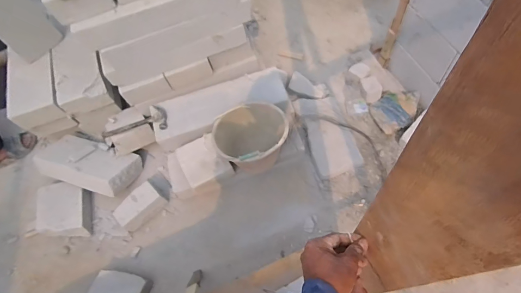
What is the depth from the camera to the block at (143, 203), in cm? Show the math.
Edges: (120, 226), (157, 189)
Real size across the line of sight: about 23.5 cm
Size in the image = sqrt((157 - 120)^2 + (226 - 189)^2) = 52 px
Focal length: about 320 px
Depth = focal length * real size / size in the image = 320 * 23.5 / 52 = 144.6 cm
